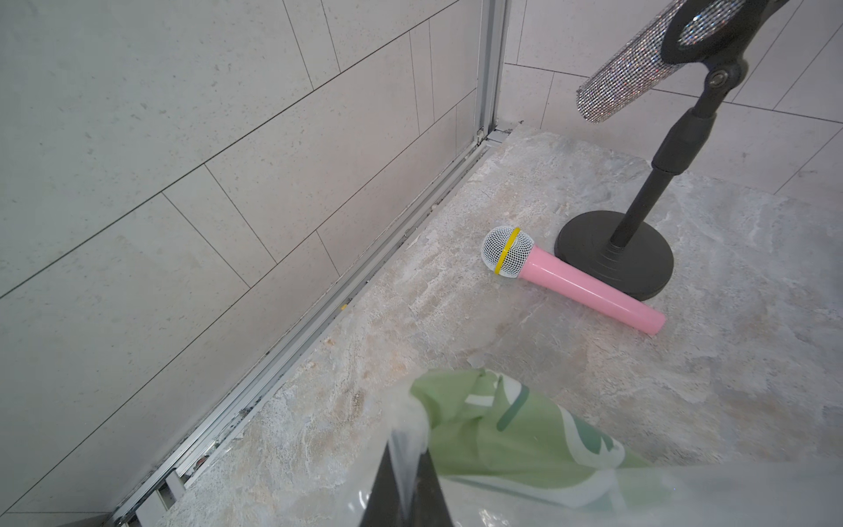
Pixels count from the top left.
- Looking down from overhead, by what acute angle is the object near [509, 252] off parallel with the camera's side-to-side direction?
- 25 deg.
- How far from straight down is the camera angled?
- 37 deg.
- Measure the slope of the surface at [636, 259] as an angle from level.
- 6 deg.
